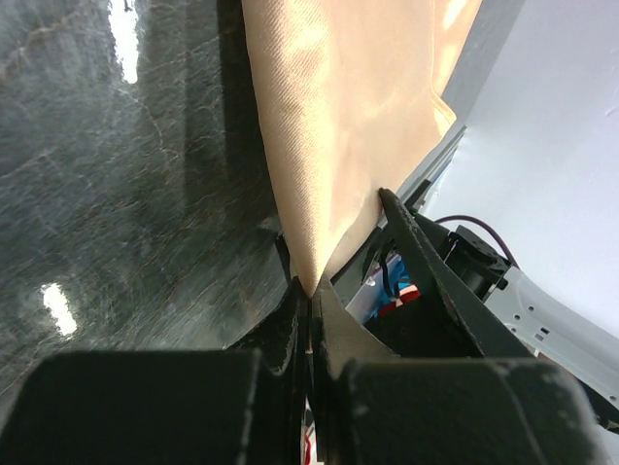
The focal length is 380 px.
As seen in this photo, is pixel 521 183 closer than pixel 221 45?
No

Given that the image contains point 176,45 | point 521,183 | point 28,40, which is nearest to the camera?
point 28,40

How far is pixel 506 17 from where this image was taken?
0.46 metres

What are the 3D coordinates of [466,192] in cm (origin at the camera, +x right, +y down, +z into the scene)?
(31.6, -8.1, 75.7)

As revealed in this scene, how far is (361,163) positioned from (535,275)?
2.423 ft

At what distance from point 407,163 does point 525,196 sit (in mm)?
560

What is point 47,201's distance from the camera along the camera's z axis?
75mm

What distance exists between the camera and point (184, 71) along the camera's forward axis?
0.286 ft

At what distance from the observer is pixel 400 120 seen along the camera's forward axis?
0.717 ft

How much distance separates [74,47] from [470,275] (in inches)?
17.85

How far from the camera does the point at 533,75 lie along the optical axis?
0.58 meters

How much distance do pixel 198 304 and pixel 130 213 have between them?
66mm

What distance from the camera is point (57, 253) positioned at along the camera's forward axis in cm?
8.3

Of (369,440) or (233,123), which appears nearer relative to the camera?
(369,440)

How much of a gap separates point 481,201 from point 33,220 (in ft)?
2.58

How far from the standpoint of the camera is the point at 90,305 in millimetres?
100

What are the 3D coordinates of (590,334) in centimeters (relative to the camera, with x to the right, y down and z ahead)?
(30.0, 10.9, 39.8)

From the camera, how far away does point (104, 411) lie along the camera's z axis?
1.20 inches

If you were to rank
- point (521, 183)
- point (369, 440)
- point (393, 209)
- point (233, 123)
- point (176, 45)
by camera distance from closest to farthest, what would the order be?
point (369, 440) → point (176, 45) → point (233, 123) → point (393, 209) → point (521, 183)

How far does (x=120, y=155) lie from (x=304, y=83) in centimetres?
5.9

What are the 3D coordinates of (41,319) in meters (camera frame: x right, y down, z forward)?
(-0.062, 0.020, 0.088)

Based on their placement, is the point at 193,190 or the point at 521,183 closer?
the point at 193,190

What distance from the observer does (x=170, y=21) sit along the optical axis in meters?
0.08
